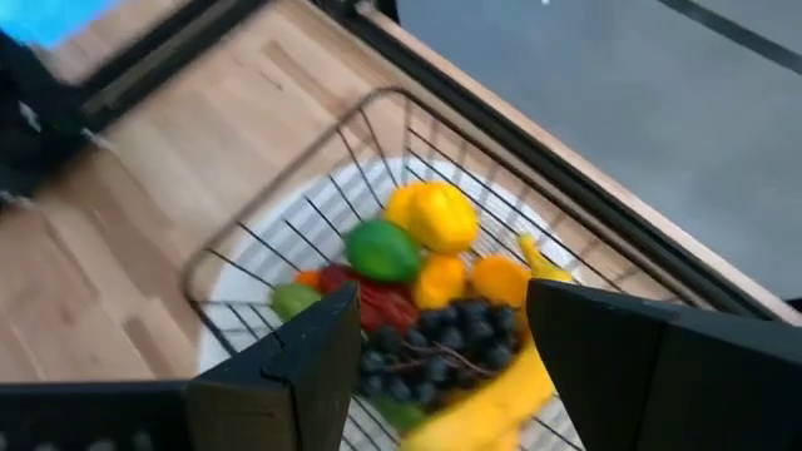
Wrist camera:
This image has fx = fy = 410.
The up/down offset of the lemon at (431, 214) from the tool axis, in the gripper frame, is 2 in down.
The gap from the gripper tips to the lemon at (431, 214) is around 9 in.
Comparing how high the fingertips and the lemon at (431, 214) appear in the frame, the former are lower.
